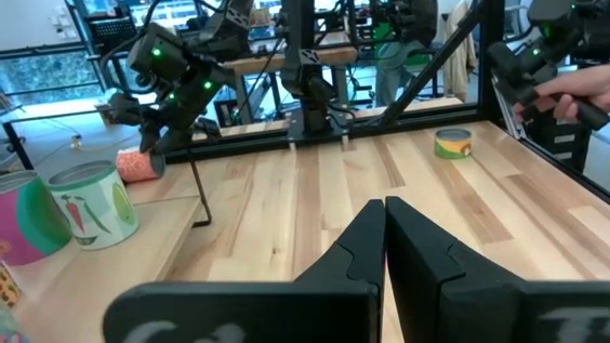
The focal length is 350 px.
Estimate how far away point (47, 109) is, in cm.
351.6
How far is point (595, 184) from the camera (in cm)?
48.7
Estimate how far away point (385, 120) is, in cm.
73.1
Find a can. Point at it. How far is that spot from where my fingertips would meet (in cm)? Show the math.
Where the fingertips would meet: at (381, 213), depth ~ 11.0 cm
Can: at (88, 189), depth ~ 35.8 cm
Ahead = object depth - fingertip depth = 35.8 - 11.0 = 24.8 cm
Right of the fingertips ~ -28.0 cm
Down from the fingertips ~ 2.0 cm
Straight-line distance = sqrt(ahead**2 + right**2 + down**2) = sqrt(24.8**2 + (-28.0)**2 + 2.0**2) = 37.5 cm
